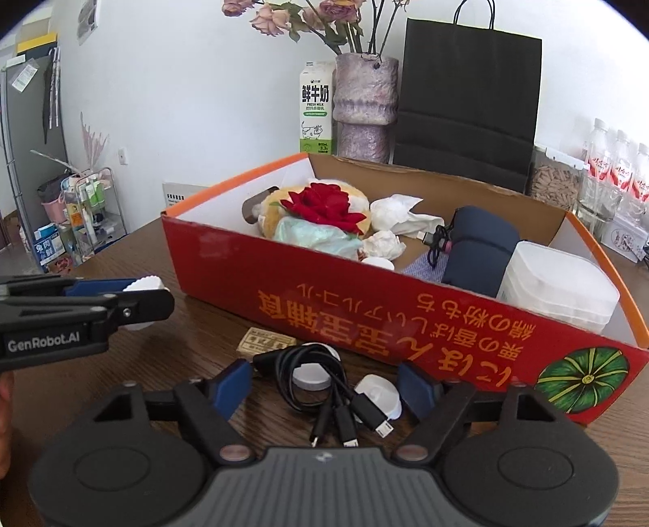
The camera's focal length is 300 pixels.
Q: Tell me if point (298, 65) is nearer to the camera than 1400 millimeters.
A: yes
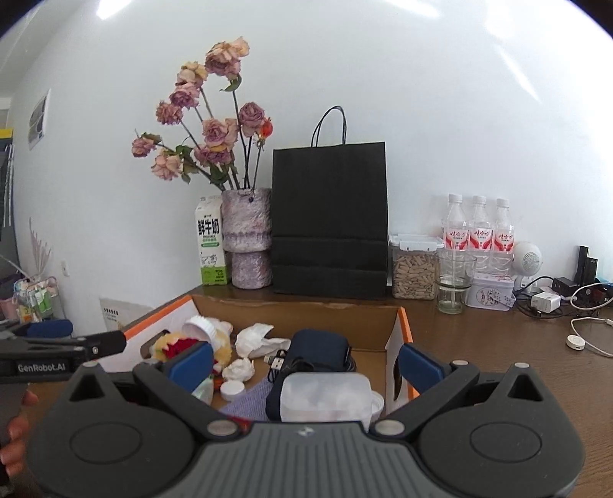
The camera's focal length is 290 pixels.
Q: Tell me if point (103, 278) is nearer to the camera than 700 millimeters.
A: no
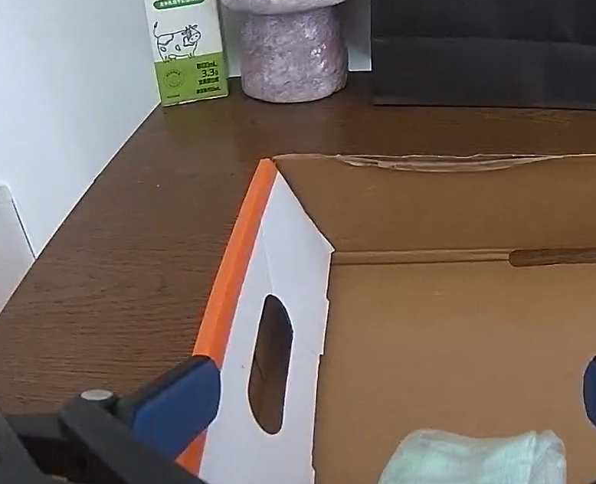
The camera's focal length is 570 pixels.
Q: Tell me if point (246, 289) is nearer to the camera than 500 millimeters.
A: yes
